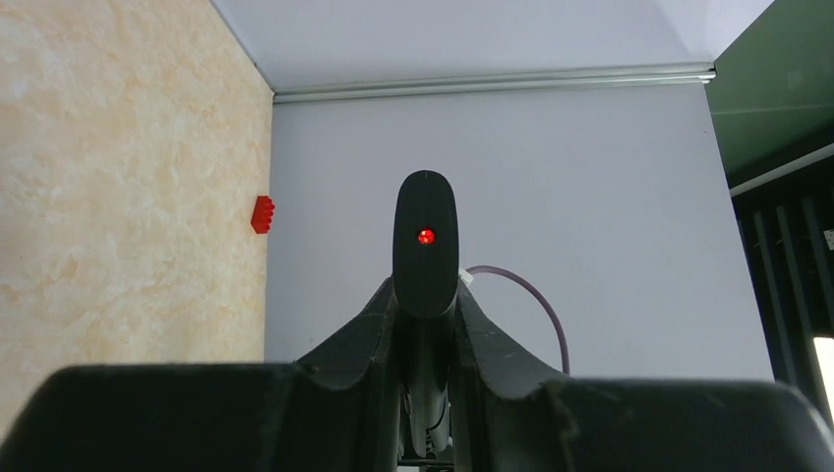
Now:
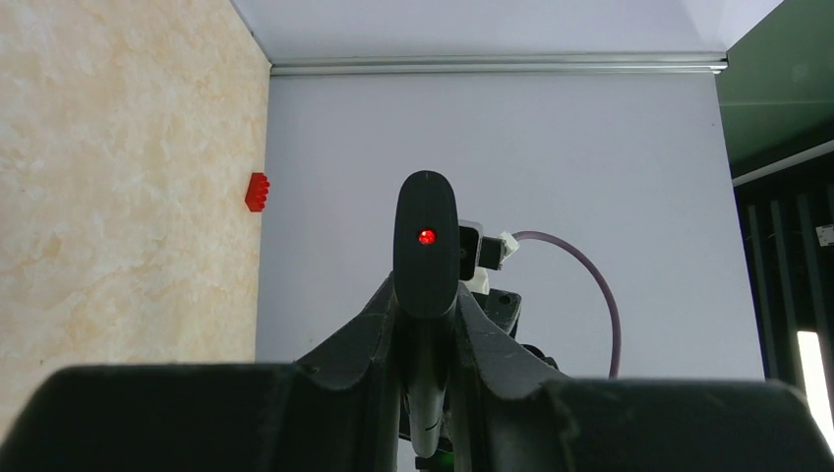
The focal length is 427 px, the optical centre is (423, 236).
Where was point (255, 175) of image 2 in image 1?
[260, 198]
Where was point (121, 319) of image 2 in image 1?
[133, 337]
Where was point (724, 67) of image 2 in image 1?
[712, 76]
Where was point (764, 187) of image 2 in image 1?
[768, 193]
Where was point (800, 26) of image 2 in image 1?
[788, 34]
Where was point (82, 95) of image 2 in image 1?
[96, 127]
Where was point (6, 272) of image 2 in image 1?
[27, 292]
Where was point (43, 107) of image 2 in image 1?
[62, 139]
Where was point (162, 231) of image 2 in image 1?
[172, 253]
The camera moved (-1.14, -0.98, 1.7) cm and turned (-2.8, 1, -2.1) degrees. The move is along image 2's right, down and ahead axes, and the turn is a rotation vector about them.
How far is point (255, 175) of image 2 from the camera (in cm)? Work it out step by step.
Match in image 1: (260, 198)
Lens distortion: small
With the camera's turn undone = (260, 198) rotated by (2.8, -1, 2.1) degrees = (252, 170)
Parallax in y = 170 - 175 = -5 px, too small to triangulate
Depth by eye ≈ 74.1 cm
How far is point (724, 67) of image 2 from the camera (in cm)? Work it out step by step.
Match in image 1: (712, 76)
Lens distortion: small
With the camera's turn undone = (712, 76) rotated by (2.8, -1, 2.1) degrees = (713, 65)
Parallax in x = 713 - 724 = -11 px
Pixels from centre = 713 - 423 = 290 px
Depth = (focal length × move right - pixels from centre × move ahead) / parallax = (427 × (-1.14) - 290 × 1.7) / (-11) = (-486.78 - 493) / (-11) = -979.78 / (-11) = 89.1 cm
